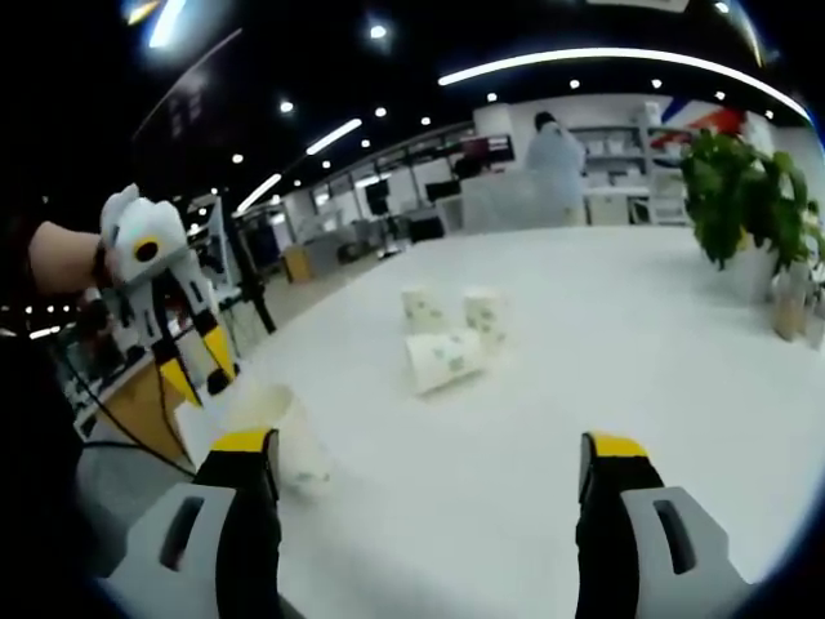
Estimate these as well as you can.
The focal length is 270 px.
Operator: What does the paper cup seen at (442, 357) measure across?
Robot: 2.2 inches or so.
